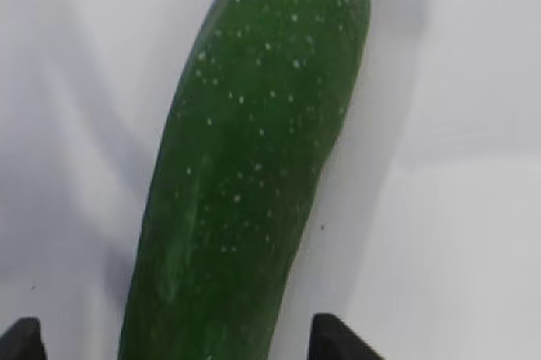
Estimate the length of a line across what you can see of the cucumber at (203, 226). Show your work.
Actual span ~ 4.3 cm
Opposite edges: (145, 209), (295, 254)
Apparent span = sqrt((295 - 145)**2 + (254 - 209)**2) = 157 px
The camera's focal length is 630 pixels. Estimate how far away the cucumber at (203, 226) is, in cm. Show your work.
Distance = focal length * actual span / apparent span = 630 * 4.3 / 157 = 17.3 cm
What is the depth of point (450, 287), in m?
0.180
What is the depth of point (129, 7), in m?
0.218
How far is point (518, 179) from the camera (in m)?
0.172
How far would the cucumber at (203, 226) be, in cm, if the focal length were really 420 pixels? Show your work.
Distance = focal length * actual span / apparent span = 420 * 4.3 / 157 = 11.5 cm
